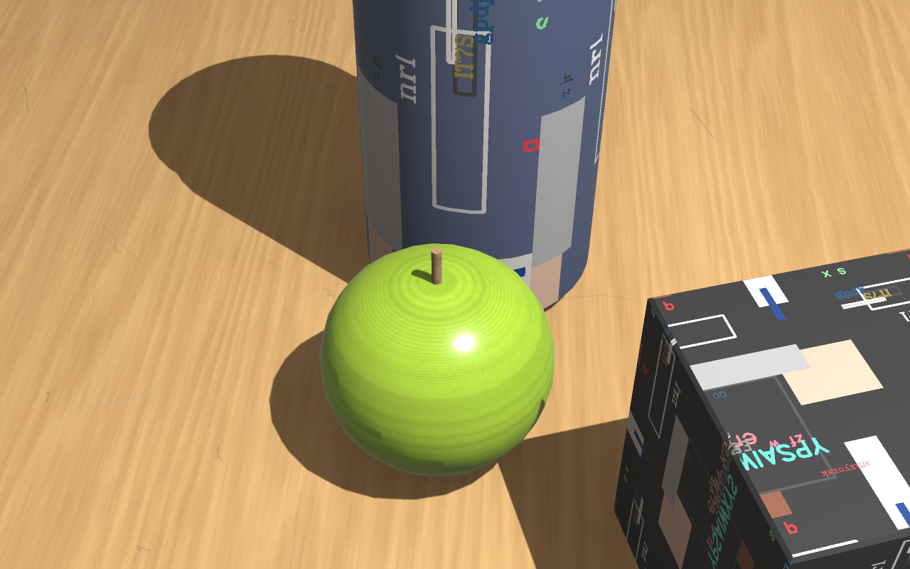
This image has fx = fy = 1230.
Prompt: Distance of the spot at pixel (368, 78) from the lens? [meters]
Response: 0.317 meters

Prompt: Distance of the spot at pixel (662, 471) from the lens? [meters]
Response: 0.271 meters

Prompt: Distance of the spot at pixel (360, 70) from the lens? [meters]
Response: 0.322 meters

